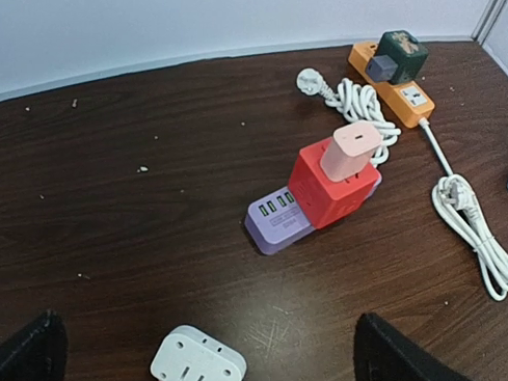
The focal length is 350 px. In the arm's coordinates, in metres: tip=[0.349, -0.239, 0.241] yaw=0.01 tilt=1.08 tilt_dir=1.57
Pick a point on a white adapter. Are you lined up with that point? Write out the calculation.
White adapter: at (191, 362)
Spot straight below the gripper: (206, 364)
Error right in the image ~ -0.011 m
Error up in the image ~ 0.002 m
Image right, in the arm's axes = (cos(yaw), sin(yaw)) = (cos(0.01), sin(0.01)) = (1.000, 0.010)
Image up, in the arm's axes = (-sin(yaw), cos(yaw)) = (-0.010, 1.000)
Move = error right * image right + error up * image up = -0.011 * (1.000, 0.010) + 0.002 * (-0.010, 1.000) = (-0.011, 0.002) m
Goal = tip + move = (0.349, -0.239) + (-0.011, 0.002) = (0.338, -0.237) m
Length of the move = sqrt((-0.011)**2 + 0.002**2) = 0.011 m
Lined up (within 0.02 m)? 0.011 < 0.02, so yes
